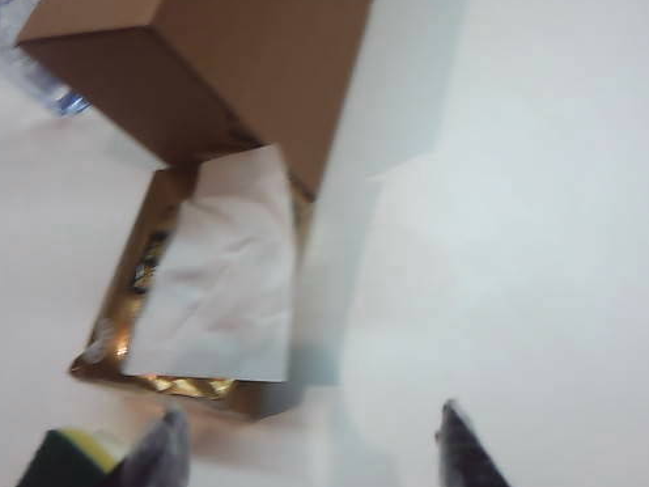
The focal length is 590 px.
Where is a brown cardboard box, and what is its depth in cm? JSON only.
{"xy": [203, 11], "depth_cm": 29.4}
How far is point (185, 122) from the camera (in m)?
0.340
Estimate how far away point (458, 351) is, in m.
0.329
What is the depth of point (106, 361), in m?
0.325
